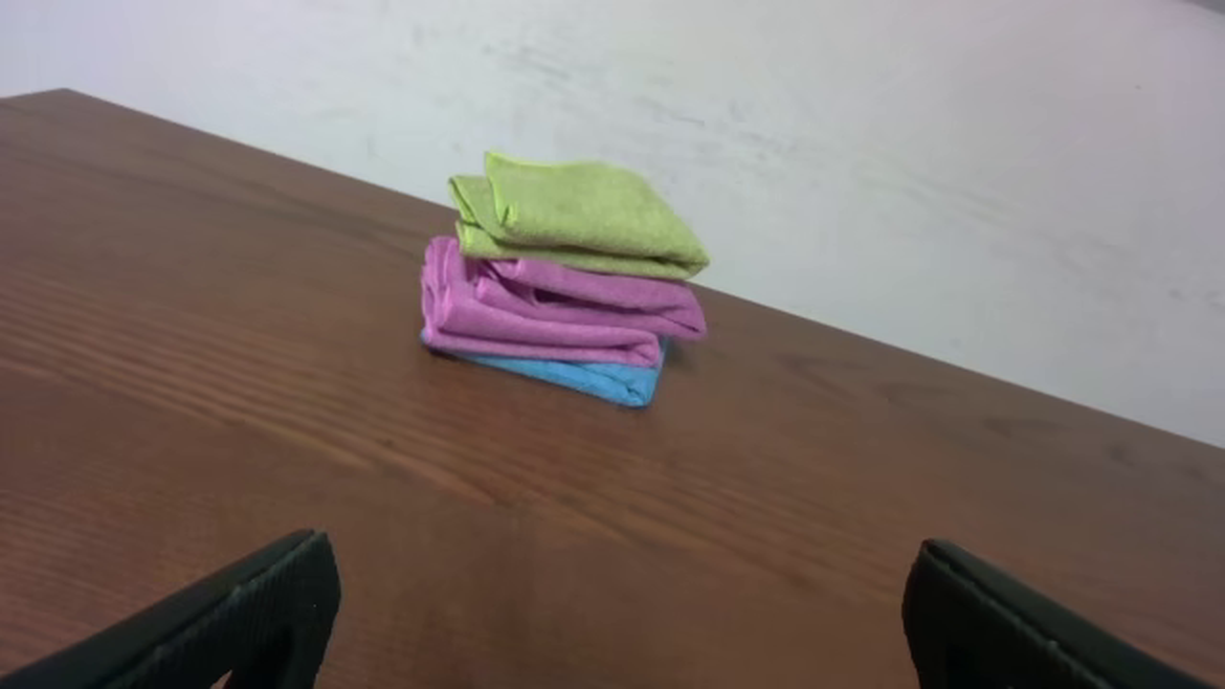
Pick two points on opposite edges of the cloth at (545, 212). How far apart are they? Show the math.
True size ~ 14.9 cm
Edge pixels: (458, 205), (685, 225)
Apparent size = sqrt((685 - 458)**2 + (225 - 205)**2) = 228 px
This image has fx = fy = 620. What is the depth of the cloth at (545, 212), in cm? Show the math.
Depth = focal length * true size / apparent size = 620 * 14.9 / 228 = 40.5 cm
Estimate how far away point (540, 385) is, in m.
0.407
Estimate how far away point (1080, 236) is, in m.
0.602
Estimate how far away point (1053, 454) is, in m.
0.541
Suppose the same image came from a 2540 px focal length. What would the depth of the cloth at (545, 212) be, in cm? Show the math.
Depth = focal length * true size / apparent size = 2540 * 14.9 / 228 = 166.0 cm
